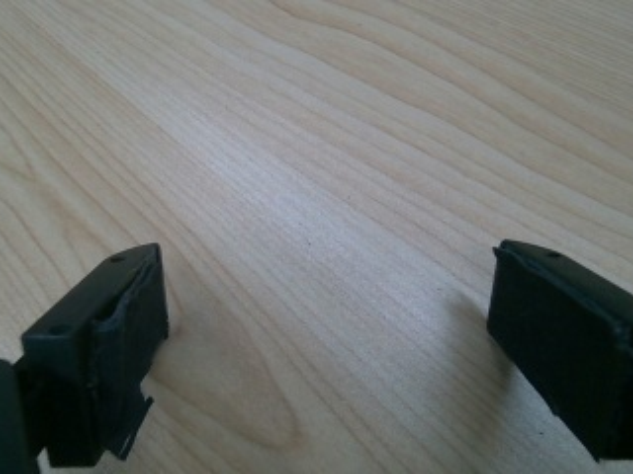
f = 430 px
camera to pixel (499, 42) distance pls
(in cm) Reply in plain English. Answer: Pixel (499, 42) appears at a camera distance of 15.9 centimeters.
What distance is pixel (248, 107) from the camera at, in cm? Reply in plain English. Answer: In camera coordinates, pixel (248, 107) has a depth of 13.8 centimeters.
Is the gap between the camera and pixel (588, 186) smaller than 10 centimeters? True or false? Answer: false
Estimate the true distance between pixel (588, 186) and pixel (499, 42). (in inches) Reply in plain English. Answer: As the crow flies, pixel (588, 186) to pixel (499, 42) is 2.5 inches.
